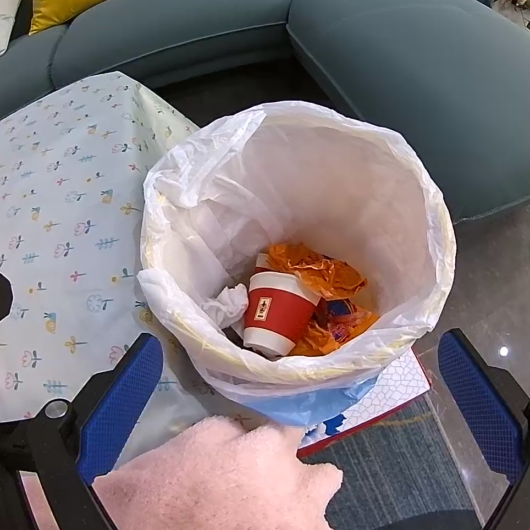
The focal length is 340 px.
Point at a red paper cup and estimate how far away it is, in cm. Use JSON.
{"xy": [275, 308], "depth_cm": 36.2}
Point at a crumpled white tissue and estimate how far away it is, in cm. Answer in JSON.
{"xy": [225, 301], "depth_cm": 36.7}
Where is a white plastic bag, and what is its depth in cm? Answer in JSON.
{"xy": [211, 191], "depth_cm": 30.6}
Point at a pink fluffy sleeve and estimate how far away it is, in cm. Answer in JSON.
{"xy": [217, 493], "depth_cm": 13.1}
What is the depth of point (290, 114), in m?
0.312
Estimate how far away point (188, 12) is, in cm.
72.0
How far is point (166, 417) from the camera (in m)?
0.200
